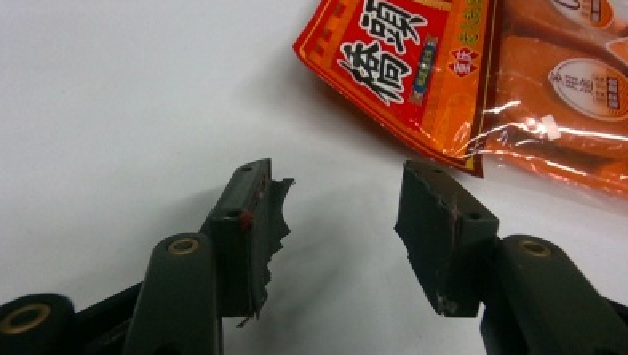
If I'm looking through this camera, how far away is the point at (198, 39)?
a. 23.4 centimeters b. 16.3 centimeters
b.
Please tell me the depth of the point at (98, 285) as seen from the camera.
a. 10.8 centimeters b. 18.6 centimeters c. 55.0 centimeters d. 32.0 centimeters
a.
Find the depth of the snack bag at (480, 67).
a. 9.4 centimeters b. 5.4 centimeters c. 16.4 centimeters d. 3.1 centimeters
c.
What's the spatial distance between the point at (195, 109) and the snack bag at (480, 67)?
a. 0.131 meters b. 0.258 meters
a.
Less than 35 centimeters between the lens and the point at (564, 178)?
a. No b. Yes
b.
